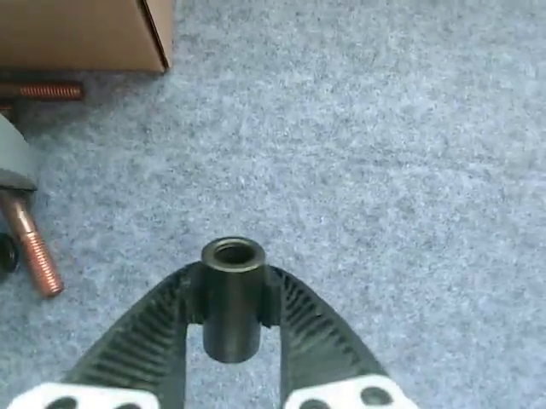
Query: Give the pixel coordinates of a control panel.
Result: Can't see any control panel.
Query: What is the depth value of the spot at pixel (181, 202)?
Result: Approx. 7.3 inches.
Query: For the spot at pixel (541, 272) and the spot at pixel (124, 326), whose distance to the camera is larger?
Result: The spot at pixel (541, 272).
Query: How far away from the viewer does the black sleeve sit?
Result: Approx. 4.3 inches.
